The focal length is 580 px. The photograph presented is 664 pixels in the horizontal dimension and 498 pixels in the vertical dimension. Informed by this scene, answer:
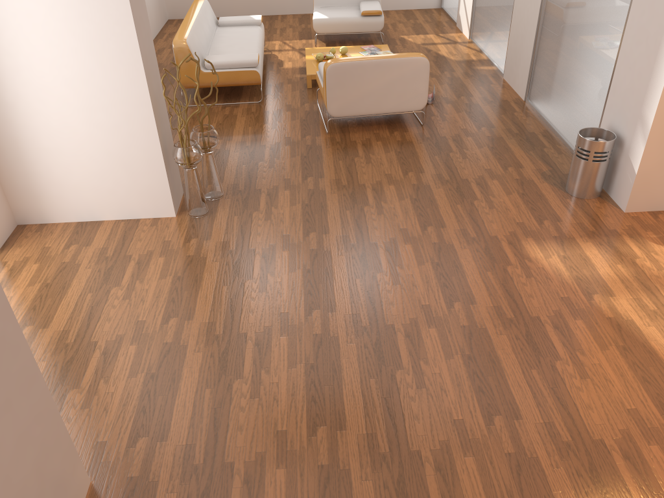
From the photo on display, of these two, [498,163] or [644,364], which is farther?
[498,163]

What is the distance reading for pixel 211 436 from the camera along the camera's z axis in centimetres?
257

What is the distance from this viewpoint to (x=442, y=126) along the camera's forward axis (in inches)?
209

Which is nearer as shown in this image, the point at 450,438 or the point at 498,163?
the point at 450,438

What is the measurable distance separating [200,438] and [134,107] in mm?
2157

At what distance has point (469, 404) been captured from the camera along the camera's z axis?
2676 mm

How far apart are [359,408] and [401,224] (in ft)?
5.30

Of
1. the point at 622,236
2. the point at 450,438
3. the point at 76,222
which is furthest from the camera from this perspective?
the point at 76,222

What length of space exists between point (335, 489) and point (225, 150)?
11.0ft

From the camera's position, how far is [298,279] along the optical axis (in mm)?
3485

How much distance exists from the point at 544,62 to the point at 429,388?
3.76m

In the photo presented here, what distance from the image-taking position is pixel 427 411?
104 inches

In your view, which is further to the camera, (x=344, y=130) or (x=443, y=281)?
(x=344, y=130)

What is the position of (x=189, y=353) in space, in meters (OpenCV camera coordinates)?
(-0.74, 0.55, 3.00)

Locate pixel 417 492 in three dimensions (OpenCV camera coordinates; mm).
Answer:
(347, 984, 2324)

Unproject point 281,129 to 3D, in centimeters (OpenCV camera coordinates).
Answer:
(-47, -111, 535)

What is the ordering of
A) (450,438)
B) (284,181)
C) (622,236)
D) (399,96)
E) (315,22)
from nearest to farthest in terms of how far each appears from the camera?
1. (450,438)
2. (622,236)
3. (284,181)
4. (399,96)
5. (315,22)

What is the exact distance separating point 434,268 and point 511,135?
2139 mm

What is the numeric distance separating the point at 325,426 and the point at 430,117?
367cm

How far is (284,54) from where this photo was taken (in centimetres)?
727

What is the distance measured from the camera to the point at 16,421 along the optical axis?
6.07 ft

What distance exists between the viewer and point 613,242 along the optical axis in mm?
3711

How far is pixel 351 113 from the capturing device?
5.11m
